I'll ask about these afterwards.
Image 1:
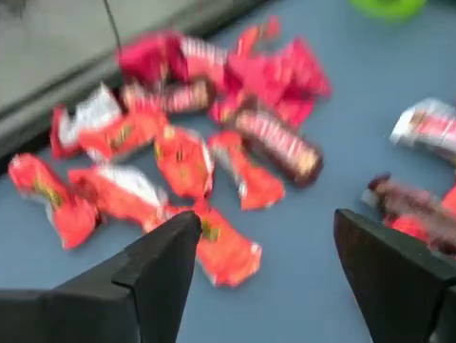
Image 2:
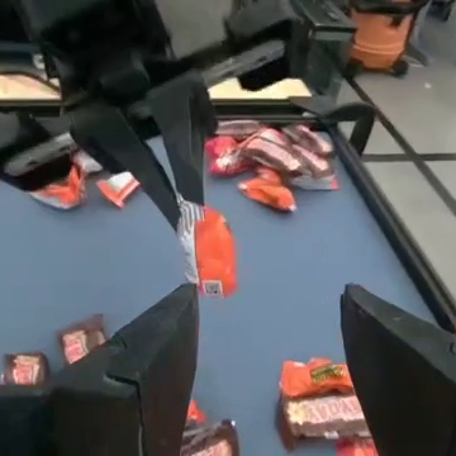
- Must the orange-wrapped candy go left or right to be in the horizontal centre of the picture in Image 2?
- Left
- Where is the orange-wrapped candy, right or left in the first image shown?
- Left
